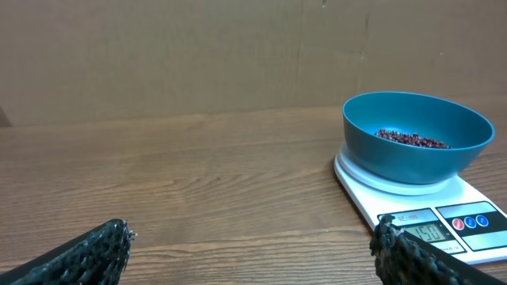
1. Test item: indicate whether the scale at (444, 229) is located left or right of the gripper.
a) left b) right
b)
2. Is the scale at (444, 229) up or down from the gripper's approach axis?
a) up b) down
b)
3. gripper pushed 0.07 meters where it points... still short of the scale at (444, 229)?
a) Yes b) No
a)
